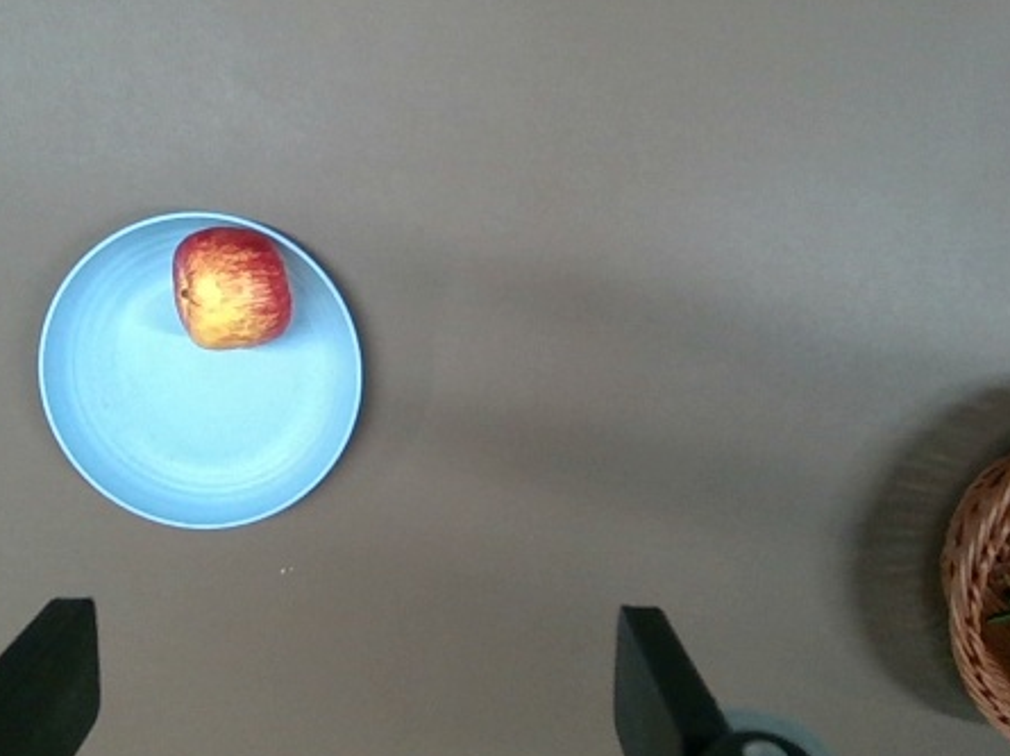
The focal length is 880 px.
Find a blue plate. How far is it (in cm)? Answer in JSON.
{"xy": [203, 439], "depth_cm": 56.9}
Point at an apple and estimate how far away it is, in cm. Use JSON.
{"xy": [232, 282], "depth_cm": 49.0}
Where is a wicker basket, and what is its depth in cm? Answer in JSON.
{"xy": [999, 530], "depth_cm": 52.1}
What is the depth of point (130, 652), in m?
0.60
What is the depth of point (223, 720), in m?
0.61
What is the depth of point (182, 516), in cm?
55.9
